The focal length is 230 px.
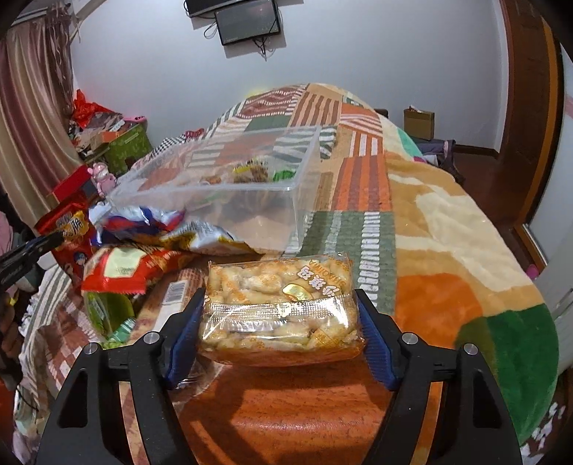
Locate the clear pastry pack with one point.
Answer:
(281,312)

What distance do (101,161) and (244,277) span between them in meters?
1.826

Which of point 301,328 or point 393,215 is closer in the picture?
point 301,328

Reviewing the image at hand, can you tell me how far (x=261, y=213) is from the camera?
191 mm

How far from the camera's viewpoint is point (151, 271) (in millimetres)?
142

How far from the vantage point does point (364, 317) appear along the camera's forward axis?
0.090 m

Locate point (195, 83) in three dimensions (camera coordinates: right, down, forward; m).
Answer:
(-0.652, -1.101, 1.313)

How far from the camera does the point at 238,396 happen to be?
0.339 feet

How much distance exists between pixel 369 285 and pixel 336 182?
16.6 centimetres

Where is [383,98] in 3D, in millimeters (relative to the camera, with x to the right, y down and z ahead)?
(704, -963, 1321)

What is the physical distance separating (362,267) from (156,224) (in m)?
0.173

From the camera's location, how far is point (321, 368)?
119mm

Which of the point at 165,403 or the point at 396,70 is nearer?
the point at 165,403

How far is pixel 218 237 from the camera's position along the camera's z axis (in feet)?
0.546

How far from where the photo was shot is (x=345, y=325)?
8.9 centimetres

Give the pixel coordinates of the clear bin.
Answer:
(226, 197)

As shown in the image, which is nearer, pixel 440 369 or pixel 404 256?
pixel 440 369

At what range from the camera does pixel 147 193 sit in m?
0.206

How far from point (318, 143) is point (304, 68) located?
4.661ft
